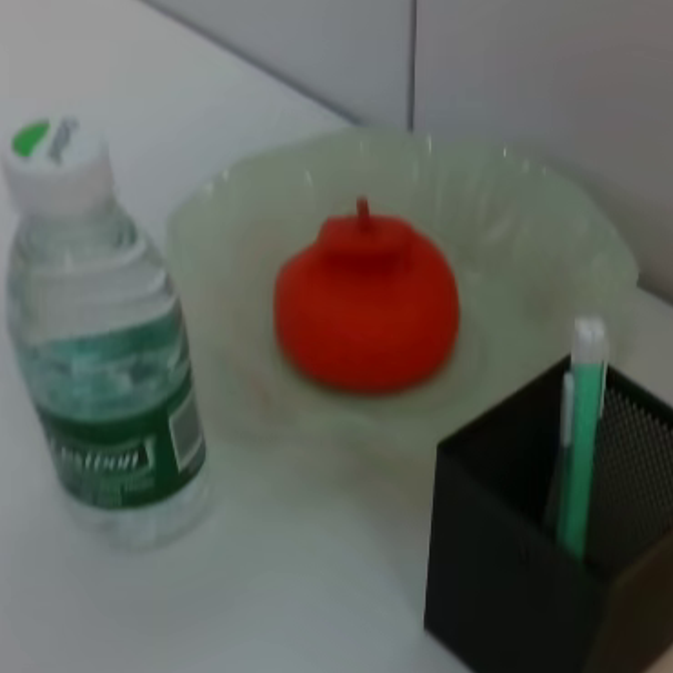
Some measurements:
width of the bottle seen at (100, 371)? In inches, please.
2.3 in

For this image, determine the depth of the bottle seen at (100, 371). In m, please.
0.381 m

